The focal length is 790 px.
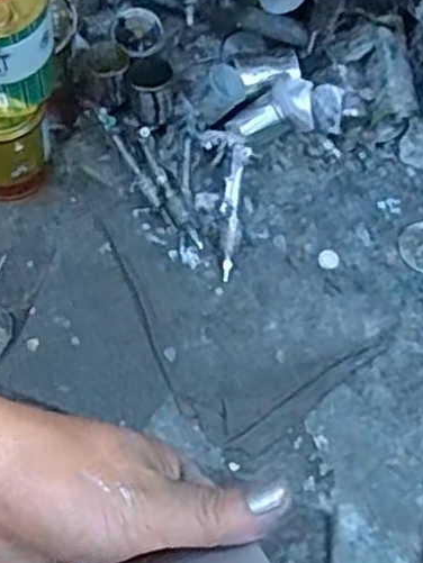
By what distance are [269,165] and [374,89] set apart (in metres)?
0.23

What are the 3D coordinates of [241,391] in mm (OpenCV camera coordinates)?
(46, 180, 1326)

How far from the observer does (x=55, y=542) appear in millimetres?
296

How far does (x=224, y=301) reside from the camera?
1375mm

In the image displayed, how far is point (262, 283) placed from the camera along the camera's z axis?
4.551 ft

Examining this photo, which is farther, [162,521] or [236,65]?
[236,65]

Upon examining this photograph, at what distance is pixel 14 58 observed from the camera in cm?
108.4

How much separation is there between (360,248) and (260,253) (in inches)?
7.07

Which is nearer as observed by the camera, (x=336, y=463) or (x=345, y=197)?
(x=336, y=463)

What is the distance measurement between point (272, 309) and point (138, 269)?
0.790 ft

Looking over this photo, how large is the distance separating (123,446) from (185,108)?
1.13m

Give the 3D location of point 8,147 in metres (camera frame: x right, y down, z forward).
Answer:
(-0.325, -0.215, 1.224)

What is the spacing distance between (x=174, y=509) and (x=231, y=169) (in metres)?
1.14

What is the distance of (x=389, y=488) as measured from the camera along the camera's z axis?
1319 mm

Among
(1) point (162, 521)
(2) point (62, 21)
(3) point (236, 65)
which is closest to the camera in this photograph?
(1) point (162, 521)

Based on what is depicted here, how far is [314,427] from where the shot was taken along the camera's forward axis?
4.334 feet

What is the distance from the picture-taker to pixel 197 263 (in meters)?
1.38

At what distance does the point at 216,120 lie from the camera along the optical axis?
140.5cm

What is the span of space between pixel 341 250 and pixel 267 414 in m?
0.33

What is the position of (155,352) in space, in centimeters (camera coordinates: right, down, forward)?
(-9.7, 11.9, 134.3)

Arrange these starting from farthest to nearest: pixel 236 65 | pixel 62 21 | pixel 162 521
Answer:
pixel 236 65
pixel 62 21
pixel 162 521

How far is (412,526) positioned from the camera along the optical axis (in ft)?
4.28

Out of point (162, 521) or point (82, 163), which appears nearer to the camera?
point (162, 521)
